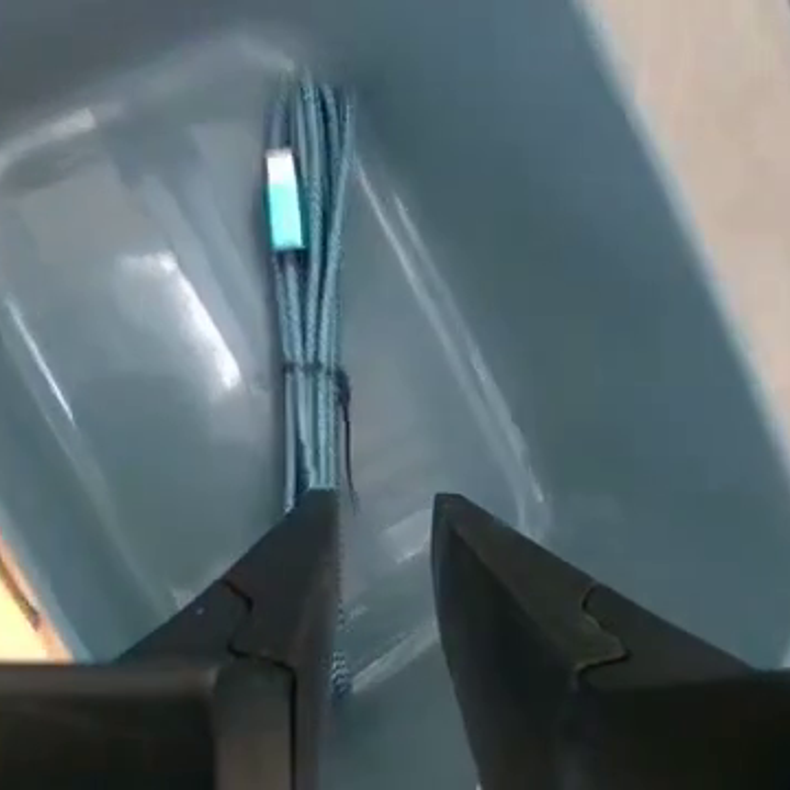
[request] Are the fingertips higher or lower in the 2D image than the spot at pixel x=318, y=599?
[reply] higher
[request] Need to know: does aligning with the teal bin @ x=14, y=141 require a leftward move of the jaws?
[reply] yes
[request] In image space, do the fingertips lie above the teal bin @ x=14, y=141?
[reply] no
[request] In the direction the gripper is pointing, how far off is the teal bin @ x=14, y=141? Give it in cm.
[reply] 10.2 centimeters
